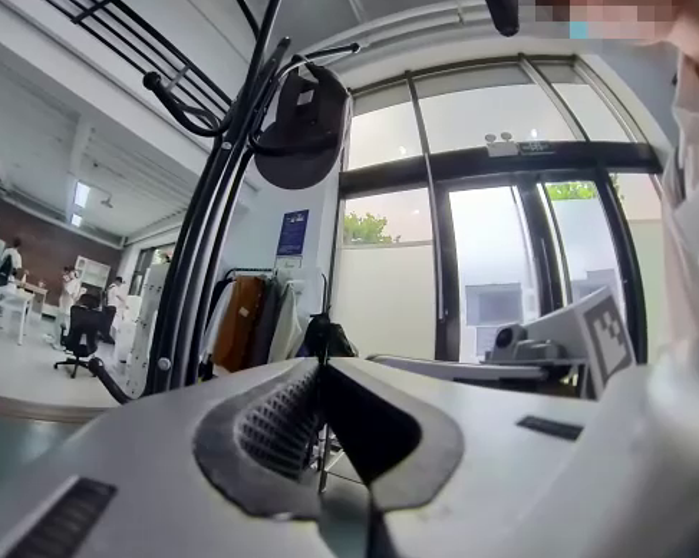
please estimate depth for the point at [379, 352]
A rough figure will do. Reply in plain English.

The estimated depth of the point at [379, 352] from the camera is 168 centimetres.

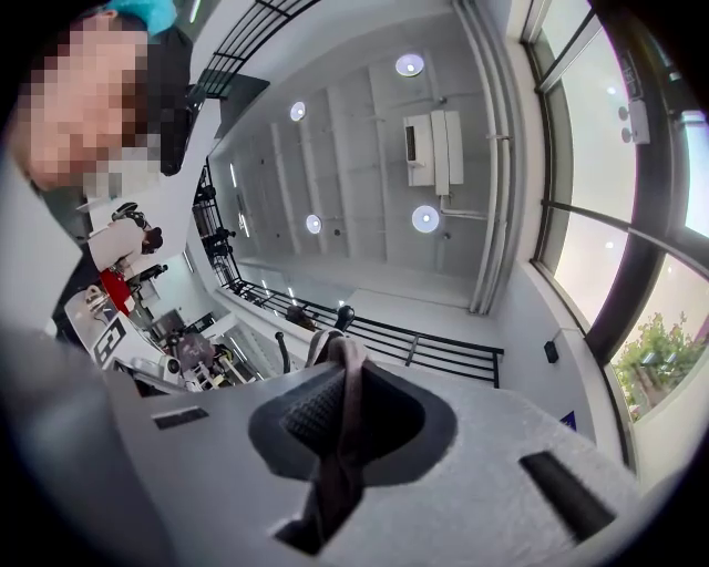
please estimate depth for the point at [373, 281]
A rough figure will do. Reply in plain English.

The estimated depth of the point at [373, 281] from the camera is 435 centimetres.

